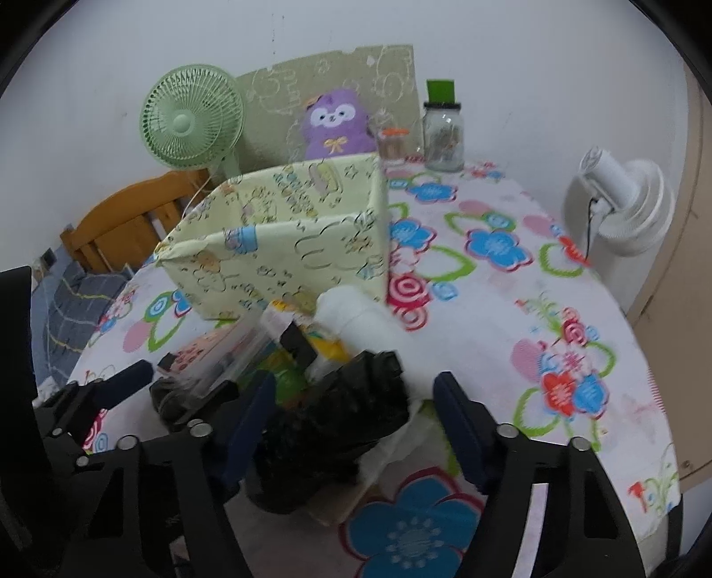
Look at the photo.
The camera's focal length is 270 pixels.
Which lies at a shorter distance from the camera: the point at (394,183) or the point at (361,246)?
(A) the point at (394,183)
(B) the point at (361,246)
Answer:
B
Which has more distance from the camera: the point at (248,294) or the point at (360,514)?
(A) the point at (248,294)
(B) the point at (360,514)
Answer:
A
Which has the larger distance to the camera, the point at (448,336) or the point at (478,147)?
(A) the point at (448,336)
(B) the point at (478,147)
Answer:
B
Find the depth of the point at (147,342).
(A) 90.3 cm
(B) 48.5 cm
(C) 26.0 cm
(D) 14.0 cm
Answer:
C
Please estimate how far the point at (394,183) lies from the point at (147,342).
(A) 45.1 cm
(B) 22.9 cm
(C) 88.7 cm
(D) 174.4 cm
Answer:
A
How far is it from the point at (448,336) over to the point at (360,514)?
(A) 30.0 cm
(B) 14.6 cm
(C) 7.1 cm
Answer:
B
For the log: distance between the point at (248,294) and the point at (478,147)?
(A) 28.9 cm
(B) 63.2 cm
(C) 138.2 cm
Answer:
B
